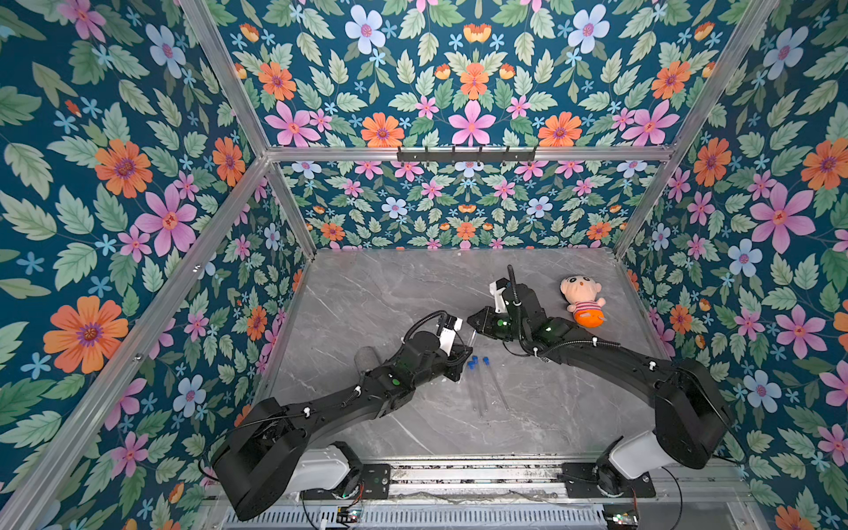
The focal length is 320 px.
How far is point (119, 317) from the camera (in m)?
0.558
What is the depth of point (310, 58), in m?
0.770
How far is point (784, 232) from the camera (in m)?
0.663
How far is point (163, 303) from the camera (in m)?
0.605
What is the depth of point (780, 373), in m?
0.678
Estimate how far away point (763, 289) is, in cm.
71.2
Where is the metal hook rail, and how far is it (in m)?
(426, 156), 0.939 m
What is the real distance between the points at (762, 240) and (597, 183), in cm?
46.2
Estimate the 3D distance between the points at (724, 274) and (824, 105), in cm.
37.2
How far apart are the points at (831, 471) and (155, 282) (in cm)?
130.8
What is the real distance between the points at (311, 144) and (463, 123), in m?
0.446
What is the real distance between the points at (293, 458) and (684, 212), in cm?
110.9
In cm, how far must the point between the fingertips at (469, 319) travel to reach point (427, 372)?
20.9
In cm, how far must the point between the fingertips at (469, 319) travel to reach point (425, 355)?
24.2
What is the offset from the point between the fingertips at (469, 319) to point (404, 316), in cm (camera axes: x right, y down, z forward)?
-19.8, 1.3, 20.4
